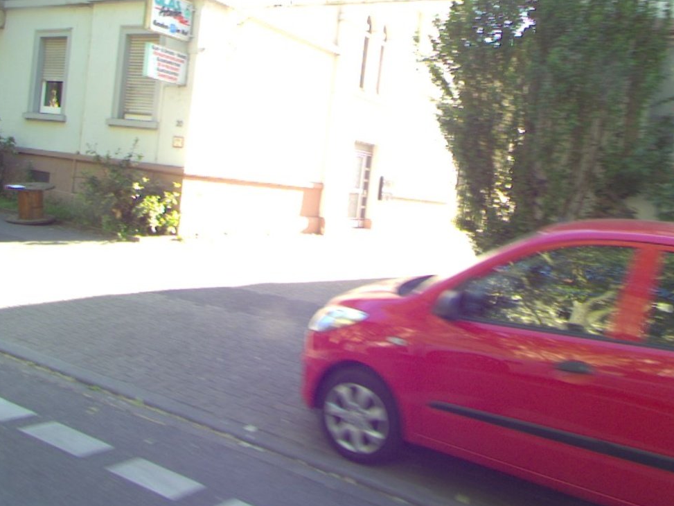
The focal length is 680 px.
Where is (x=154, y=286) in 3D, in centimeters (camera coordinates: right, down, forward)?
(-227, 40, 850)

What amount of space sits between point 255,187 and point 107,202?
349 centimetres

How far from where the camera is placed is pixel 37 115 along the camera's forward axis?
1535 centimetres

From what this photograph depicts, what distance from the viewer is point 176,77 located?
12.7 meters

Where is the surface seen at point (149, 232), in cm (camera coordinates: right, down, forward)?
(-363, -39, 1316)

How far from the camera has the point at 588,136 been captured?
25.8 feet

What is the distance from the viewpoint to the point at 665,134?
8.00 metres

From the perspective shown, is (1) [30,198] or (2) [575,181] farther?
(1) [30,198]

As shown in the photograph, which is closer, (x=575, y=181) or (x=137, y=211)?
(x=575, y=181)

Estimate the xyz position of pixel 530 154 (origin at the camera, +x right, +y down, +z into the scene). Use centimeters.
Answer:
(224, -111, 791)

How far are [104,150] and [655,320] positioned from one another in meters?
12.8

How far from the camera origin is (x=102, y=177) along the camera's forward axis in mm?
14190

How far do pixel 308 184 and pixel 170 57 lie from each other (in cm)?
510

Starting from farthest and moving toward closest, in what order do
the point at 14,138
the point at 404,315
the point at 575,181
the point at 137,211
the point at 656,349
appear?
the point at 14,138
the point at 137,211
the point at 575,181
the point at 404,315
the point at 656,349

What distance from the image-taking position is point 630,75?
7.63 meters

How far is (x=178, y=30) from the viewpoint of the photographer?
41.1 feet

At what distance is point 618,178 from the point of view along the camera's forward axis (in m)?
8.06

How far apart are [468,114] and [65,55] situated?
35.5 ft

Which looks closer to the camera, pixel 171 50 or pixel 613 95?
pixel 613 95

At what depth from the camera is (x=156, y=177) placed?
13368mm

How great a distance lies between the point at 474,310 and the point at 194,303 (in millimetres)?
4517

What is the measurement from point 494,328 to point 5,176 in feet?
50.4

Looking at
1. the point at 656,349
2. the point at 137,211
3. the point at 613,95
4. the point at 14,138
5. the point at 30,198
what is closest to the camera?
the point at 656,349
